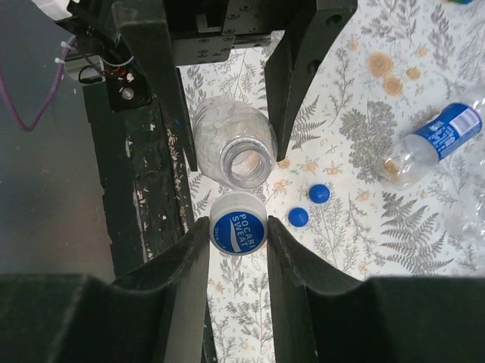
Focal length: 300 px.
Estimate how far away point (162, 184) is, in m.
0.485
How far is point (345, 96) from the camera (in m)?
0.473
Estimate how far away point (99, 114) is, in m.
0.494
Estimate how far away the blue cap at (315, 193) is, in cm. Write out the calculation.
Physical size ~ 3.2 cm
Edges: (308, 193), (330, 193)
Size in pixels = 330 - 308 = 22 px
Depth = focal length * physical size / size in pixels = 300 * 3.2 / 22 = 43.6 cm
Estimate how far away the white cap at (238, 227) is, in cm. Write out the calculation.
Physical size ~ 3.1 cm
Edges: (238, 191), (238, 255)
Size in pixels = 255 - 191 = 64 px
Depth = focal length * physical size / size in pixels = 300 * 3.1 / 64 = 14.5 cm
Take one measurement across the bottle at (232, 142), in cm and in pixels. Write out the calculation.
Physical size ~ 5.6 cm
Edges: (195, 142), (275, 142)
Size in pixels = 275 - 195 = 80 px
